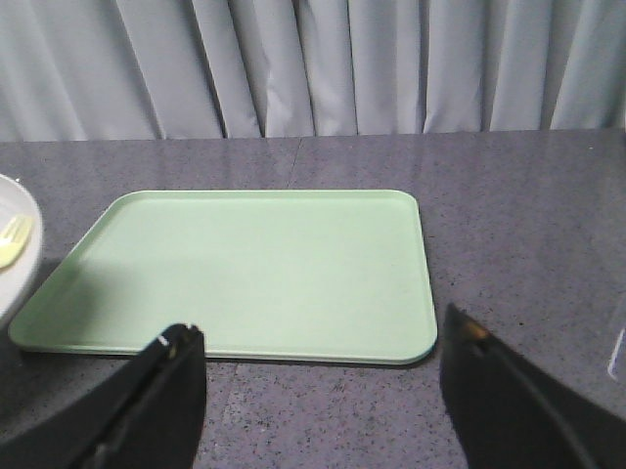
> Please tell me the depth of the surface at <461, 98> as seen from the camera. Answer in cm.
around 73.5 centimeters
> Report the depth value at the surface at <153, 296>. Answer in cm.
around 46.8 centimeters
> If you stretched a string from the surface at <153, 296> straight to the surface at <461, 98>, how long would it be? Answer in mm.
around 534 millimeters
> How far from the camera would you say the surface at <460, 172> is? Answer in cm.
around 64.9 centimeters
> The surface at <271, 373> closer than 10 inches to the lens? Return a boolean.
false
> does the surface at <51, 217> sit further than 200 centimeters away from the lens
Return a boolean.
false
